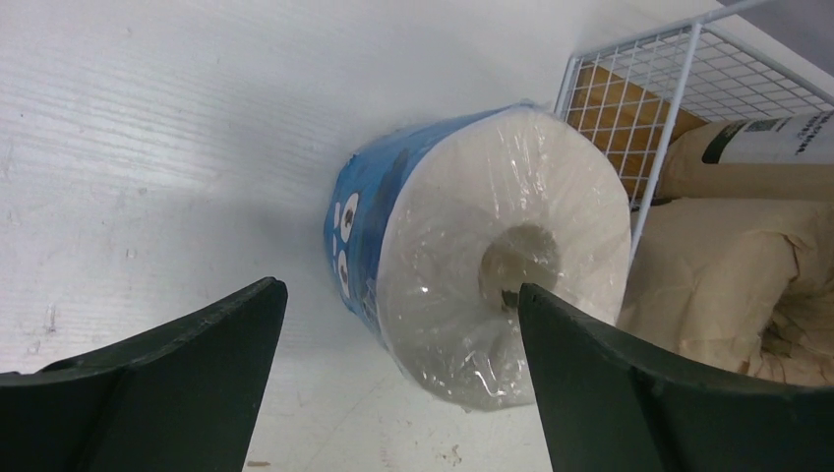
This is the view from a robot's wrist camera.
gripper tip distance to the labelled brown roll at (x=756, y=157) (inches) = 8.8
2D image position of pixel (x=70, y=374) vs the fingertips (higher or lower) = lower
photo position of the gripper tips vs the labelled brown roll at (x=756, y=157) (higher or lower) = lower
